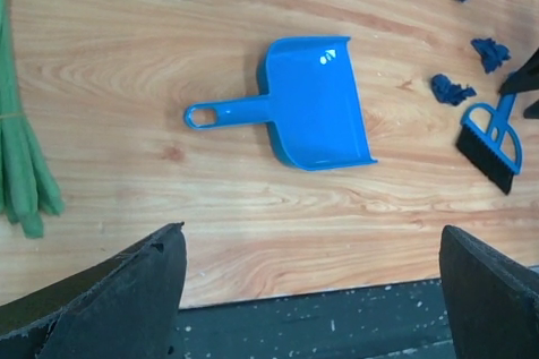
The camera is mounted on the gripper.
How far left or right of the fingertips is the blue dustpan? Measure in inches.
left: 0.4 inches
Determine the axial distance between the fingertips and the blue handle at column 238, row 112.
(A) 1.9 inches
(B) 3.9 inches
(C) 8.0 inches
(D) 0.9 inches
(C) 8.0 inches
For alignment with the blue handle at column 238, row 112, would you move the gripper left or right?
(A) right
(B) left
(B) left
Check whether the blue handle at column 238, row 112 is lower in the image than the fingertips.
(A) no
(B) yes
(A) no
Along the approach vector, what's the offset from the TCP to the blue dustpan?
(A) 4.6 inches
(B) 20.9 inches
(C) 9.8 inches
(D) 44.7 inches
(C) 9.8 inches
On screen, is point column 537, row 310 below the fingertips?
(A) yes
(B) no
(A) yes
